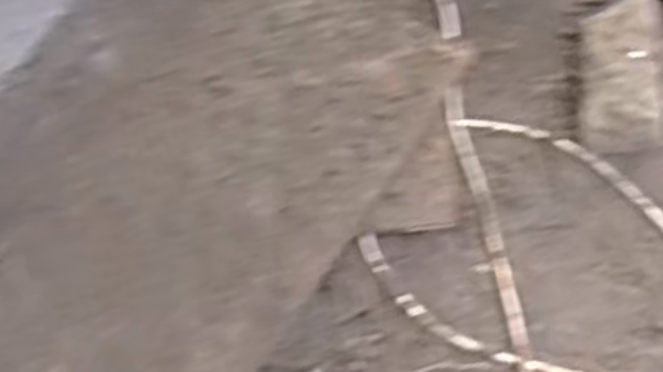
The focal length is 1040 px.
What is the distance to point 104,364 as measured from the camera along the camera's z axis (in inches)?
48.88

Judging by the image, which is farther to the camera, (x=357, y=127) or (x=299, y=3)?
(x=299, y=3)

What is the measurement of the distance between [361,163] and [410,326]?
0.213m

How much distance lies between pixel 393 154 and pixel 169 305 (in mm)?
329

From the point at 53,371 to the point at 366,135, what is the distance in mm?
462

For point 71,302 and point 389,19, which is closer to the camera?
point 71,302

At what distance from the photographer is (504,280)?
1276 mm

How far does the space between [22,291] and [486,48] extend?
0.686m

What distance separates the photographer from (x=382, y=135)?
1.328m

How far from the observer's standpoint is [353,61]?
1.398 metres

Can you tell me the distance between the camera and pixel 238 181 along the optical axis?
51.95 inches

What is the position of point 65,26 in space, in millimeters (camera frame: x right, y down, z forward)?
(-319, -194, 1301)

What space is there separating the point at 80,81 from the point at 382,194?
0.405 meters

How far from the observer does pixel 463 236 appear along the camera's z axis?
1316 mm

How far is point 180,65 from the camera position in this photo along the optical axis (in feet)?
4.689

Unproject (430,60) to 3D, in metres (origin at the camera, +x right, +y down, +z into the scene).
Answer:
(0.132, -0.168, 1.379)

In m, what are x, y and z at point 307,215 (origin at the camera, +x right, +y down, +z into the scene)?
(-0.028, 0.037, 1.299)

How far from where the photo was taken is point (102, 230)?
4.347 feet

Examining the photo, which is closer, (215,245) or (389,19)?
(215,245)

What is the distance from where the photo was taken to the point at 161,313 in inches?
49.65

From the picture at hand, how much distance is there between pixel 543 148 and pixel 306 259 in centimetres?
34.1
